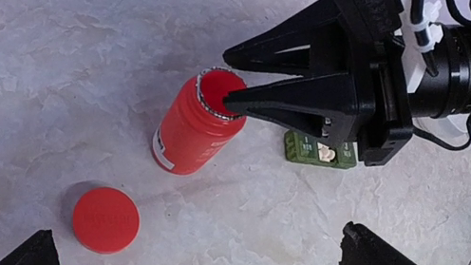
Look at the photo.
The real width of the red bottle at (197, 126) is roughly five centimetres.
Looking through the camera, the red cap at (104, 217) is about twenty-three centimetres away.
